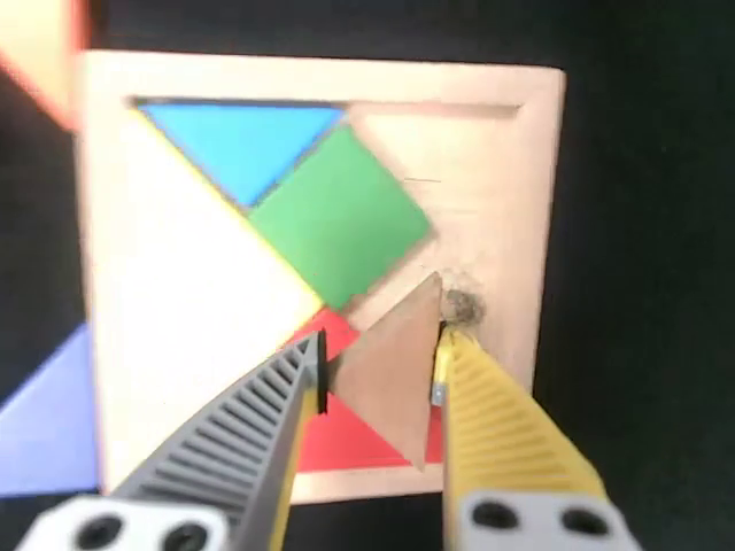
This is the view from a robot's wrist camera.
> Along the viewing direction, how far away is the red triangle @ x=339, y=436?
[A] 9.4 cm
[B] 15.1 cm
[B]
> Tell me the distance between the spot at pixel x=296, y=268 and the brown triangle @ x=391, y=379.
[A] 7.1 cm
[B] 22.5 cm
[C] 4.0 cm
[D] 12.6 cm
[C]
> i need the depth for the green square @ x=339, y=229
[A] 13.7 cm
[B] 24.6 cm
[A]
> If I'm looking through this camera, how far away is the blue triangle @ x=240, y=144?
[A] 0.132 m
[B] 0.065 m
[A]
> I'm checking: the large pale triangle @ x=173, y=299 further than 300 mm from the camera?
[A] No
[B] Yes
[A]
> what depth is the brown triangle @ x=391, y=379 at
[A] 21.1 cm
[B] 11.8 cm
[B]
